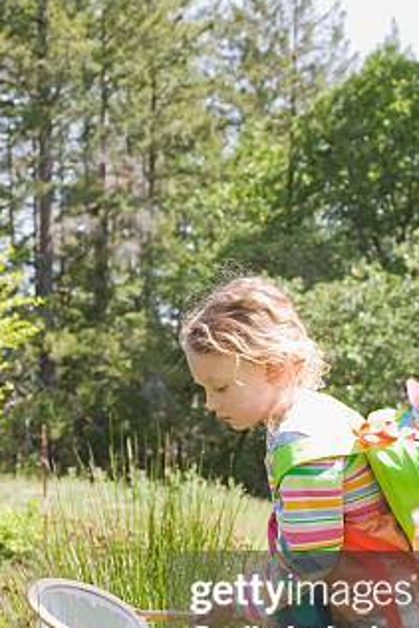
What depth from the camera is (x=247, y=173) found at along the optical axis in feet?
77.4

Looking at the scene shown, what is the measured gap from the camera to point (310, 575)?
2.05 metres

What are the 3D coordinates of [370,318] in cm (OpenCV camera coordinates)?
(166, 5, 1203)

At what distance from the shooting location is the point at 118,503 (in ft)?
12.2

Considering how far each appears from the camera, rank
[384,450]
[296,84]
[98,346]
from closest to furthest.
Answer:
1. [384,450]
2. [98,346]
3. [296,84]

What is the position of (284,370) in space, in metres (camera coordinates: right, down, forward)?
(0.14, 0.11, 2.24)

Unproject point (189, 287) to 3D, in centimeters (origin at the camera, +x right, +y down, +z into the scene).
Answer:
(-34, -46, 2045)

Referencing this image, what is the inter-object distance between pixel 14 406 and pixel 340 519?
17625 mm

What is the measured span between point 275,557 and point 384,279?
1089 cm

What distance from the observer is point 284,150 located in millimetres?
23526

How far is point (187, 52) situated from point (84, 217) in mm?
3769

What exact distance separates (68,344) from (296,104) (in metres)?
7.65

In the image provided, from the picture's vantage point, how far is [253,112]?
79.4ft

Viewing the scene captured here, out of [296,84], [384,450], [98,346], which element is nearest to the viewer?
[384,450]

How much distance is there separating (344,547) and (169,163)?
20873 millimetres

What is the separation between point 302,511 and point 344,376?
10279mm

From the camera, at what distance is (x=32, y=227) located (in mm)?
22000

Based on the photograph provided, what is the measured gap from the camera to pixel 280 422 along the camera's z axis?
2213 millimetres

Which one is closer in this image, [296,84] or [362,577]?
[362,577]

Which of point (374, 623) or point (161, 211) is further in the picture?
point (161, 211)

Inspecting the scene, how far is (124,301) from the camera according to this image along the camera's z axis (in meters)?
21.7

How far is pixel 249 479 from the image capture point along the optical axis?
18091mm
